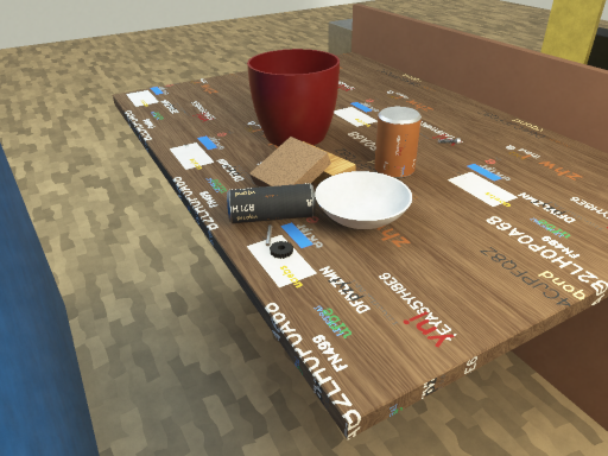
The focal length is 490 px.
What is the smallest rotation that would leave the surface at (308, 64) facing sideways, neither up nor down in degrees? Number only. 2
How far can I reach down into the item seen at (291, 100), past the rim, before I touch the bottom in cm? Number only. 14.8
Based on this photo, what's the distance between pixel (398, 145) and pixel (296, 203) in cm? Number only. 22.5
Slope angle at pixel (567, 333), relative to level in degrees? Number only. 90
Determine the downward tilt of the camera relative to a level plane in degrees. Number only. 34
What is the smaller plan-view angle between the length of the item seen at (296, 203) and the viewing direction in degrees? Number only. 83
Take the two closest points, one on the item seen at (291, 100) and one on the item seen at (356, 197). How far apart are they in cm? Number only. 18.4
